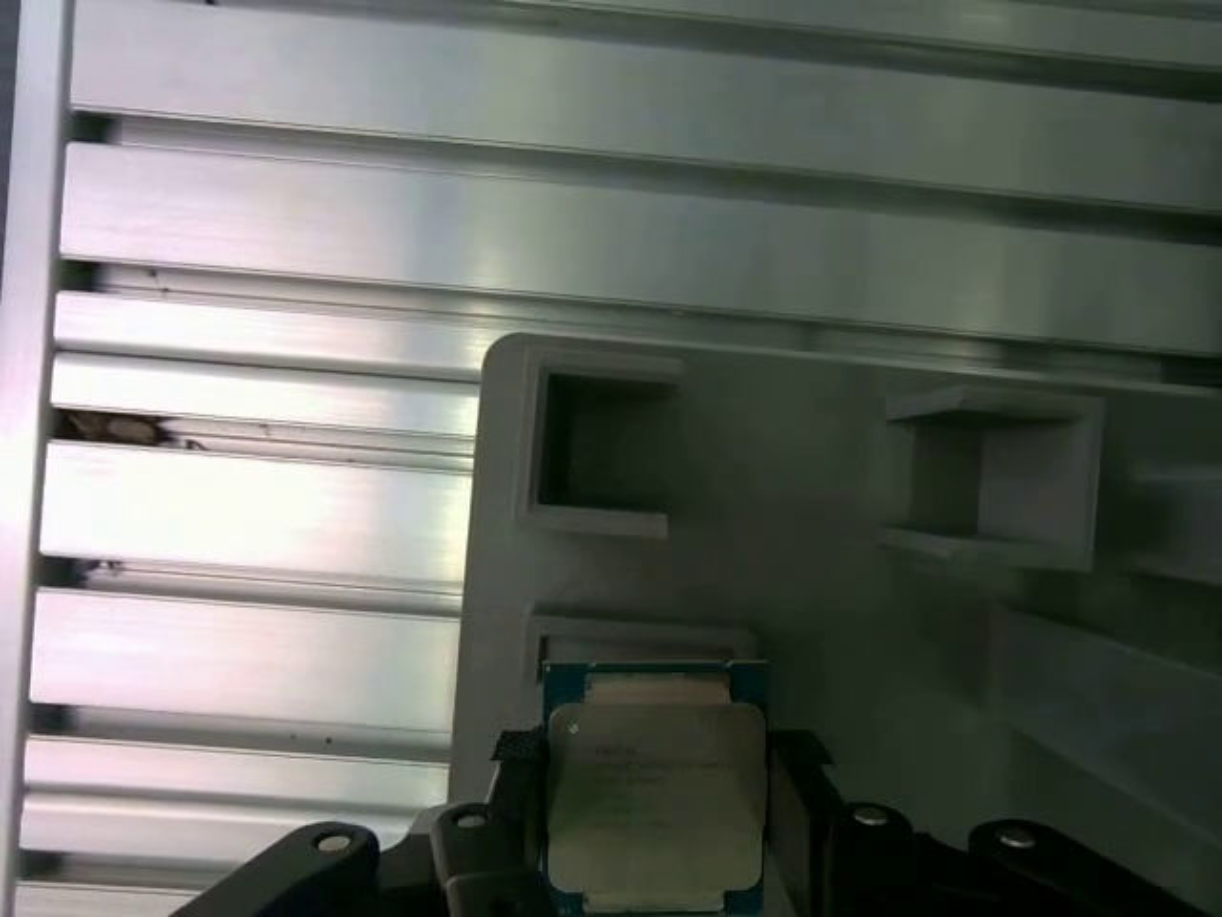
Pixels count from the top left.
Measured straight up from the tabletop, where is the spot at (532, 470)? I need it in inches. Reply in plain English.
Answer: It's 1.8 inches up.
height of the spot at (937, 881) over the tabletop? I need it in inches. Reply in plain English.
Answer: Its height is 4.2 inches.
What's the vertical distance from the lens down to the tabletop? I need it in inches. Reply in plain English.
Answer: It's 8.0 inches up.
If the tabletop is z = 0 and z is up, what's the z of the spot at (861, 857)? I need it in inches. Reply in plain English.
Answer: It's 4.1 inches up.
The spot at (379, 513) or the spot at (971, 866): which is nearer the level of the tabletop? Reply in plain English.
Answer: It's the spot at (379, 513).
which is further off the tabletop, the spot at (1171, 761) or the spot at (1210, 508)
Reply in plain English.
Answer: The spot at (1171, 761) is higher.
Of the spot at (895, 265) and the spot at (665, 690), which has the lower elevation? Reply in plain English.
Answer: It's the spot at (895, 265).
